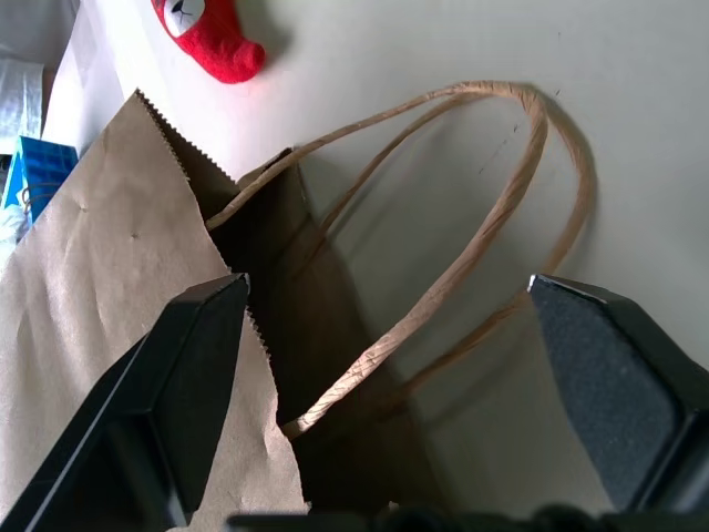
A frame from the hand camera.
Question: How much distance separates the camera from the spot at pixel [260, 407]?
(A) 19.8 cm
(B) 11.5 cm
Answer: B

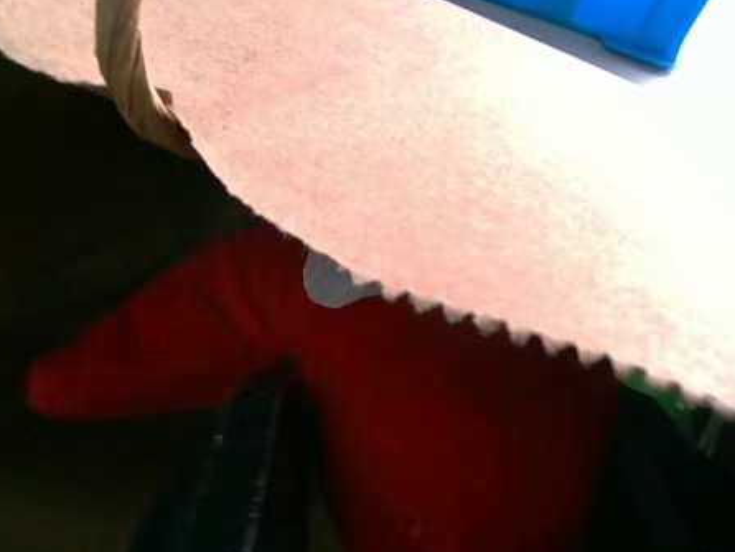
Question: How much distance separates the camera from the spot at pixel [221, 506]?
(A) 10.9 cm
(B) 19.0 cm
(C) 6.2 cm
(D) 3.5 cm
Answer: C

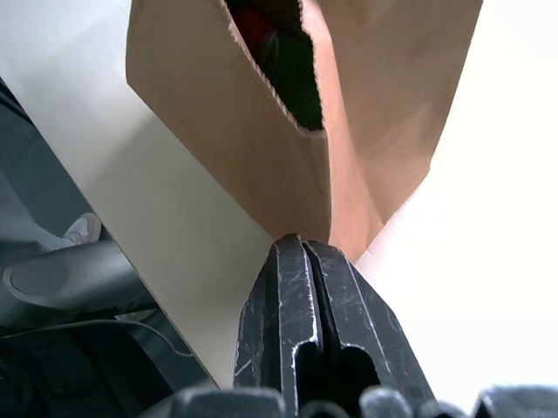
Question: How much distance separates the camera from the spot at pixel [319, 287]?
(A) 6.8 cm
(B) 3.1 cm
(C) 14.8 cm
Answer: A

